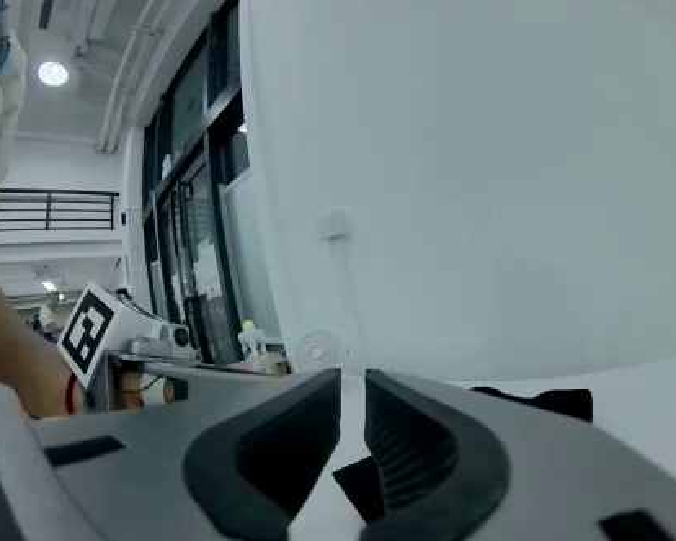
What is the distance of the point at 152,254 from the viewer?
367.7 centimetres

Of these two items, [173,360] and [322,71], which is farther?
[322,71]

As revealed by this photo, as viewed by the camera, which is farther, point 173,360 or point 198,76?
point 198,76

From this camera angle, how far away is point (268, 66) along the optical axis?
98.2 centimetres

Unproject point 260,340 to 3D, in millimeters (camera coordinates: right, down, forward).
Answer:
(-257, 233, 795)

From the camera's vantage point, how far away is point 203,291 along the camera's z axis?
7.727 ft

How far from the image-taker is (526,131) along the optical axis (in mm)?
451

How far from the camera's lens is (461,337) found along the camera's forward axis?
61.3cm

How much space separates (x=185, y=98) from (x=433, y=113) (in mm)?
3838

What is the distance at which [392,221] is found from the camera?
0.702m

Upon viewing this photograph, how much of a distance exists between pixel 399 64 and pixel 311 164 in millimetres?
461

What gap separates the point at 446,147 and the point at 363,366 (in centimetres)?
73.3

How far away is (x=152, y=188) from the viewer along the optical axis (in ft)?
11.292

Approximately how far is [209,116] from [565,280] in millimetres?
2670

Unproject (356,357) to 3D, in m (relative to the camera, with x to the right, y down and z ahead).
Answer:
(0.063, 0.301, 0.836)

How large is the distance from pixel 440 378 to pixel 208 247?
223.5 centimetres

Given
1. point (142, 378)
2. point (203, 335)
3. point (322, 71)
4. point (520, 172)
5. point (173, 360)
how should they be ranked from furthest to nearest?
point (203, 335) → point (322, 71) → point (520, 172) → point (173, 360) → point (142, 378)

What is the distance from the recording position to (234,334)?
190.0cm

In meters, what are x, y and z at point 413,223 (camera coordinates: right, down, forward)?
(0.213, -0.132, 0.663)

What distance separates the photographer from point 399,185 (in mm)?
675

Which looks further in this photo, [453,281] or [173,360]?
[453,281]

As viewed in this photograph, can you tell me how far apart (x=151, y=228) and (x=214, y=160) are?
272.0 cm

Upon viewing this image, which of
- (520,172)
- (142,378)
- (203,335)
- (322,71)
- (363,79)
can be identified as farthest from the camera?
(203,335)
